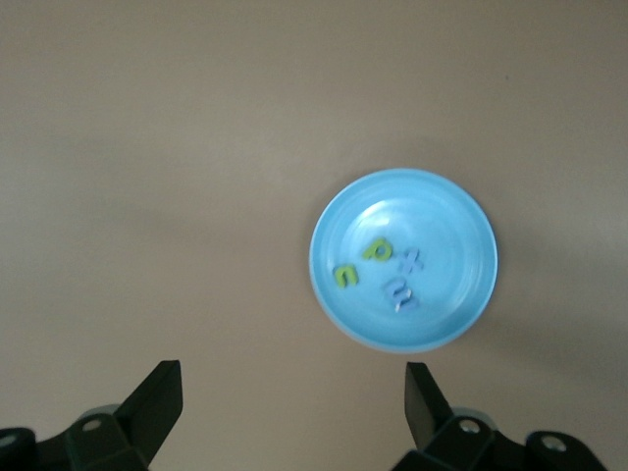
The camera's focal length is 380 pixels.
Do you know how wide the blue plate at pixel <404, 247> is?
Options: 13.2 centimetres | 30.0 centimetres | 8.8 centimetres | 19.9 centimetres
19.9 centimetres
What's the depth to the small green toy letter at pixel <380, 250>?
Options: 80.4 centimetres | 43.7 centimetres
43.7 centimetres
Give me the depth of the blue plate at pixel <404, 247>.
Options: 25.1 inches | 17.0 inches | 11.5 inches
17.0 inches
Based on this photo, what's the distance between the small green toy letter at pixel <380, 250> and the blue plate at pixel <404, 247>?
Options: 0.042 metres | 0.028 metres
0.028 metres
